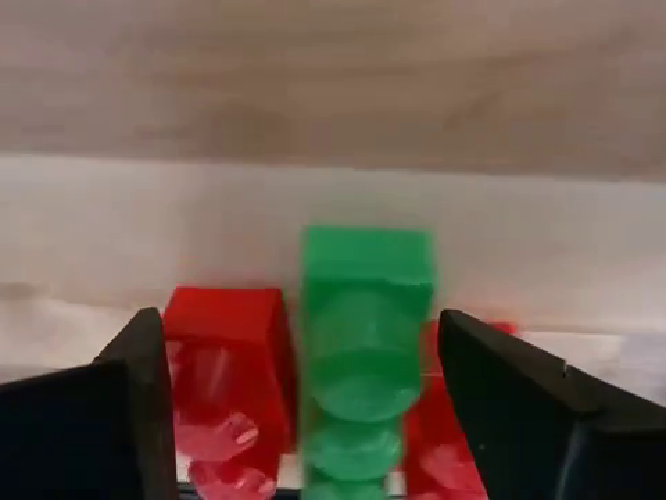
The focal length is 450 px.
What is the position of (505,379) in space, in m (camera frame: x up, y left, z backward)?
(-0.022, -0.029, -0.076)

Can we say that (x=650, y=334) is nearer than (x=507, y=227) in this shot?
No

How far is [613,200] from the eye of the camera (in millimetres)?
106

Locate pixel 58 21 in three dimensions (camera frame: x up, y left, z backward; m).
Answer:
(0.043, 0.051, -0.082)

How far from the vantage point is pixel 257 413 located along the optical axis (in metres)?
0.109

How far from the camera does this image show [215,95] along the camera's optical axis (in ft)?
0.298

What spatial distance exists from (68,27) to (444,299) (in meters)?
0.109

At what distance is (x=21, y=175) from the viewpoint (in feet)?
0.343

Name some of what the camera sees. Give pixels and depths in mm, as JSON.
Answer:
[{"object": "green block", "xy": [366, 327], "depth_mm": 93}, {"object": "red block", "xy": [225, 368], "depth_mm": 101}]

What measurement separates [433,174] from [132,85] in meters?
0.067

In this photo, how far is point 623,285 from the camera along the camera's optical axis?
0.405ft

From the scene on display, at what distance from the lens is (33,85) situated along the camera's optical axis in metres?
0.090

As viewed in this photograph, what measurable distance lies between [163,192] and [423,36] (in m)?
0.067

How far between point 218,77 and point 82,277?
0.248ft

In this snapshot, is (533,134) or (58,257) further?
(58,257)

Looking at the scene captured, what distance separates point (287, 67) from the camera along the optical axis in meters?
0.087

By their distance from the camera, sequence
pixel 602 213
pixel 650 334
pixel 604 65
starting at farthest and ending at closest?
pixel 650 334 > pixel 602 213 > pixel 604 65

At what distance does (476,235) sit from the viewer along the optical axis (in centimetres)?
11.3
